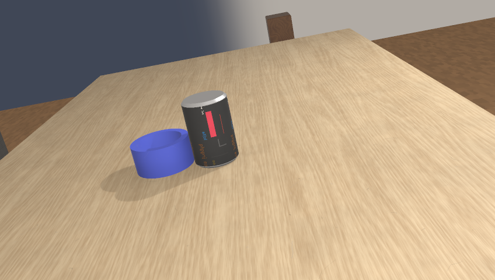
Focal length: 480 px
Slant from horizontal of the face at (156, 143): 90 degrees
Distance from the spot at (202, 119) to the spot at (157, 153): 9.2 cm
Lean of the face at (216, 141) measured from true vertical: 0 degrees
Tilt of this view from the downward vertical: 70 degrees
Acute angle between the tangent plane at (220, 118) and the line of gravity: 0 degrees
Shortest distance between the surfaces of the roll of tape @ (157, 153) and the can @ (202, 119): 0.5 cm
